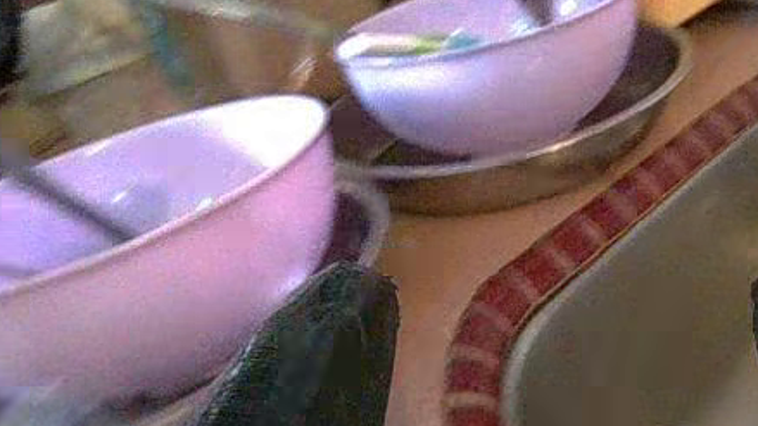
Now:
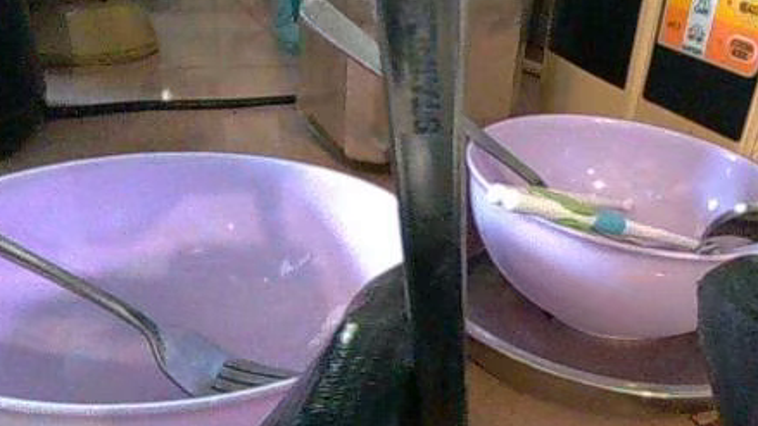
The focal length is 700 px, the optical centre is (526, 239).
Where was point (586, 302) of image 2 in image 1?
[474, 115]
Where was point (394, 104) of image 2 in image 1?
moved
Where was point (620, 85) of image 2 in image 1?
out of view
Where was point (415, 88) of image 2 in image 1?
moved
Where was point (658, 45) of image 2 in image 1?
out of view
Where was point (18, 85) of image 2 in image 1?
out of view
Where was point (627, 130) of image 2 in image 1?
out of view
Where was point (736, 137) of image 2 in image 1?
out of view
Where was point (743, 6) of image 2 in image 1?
out of view
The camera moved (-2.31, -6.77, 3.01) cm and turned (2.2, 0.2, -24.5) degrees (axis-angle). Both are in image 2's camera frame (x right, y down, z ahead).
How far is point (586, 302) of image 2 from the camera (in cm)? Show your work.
In image 1: (474, 115)
Lens distortion: small
Without the rotation = (474, 115) rotated by (-2.2, -0.2, 24.5) degrees = (522, 131)
Shift in y = 131 − 302 = -171 px
Pixels from centre = 131 − 239 = -108 px
Depth = (focal length × move down − pixels from centre × move ahead) / shift = (700 × (-6.77) − (-108) × 3.01) / (-171) = (-4739 − (-325.08)) / (-171) = -4413.92 / (-171) = 25.8 cm
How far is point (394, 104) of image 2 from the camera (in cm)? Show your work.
In image 1: it moved, so can't triangulate
Depth ≈ 6.1 cm
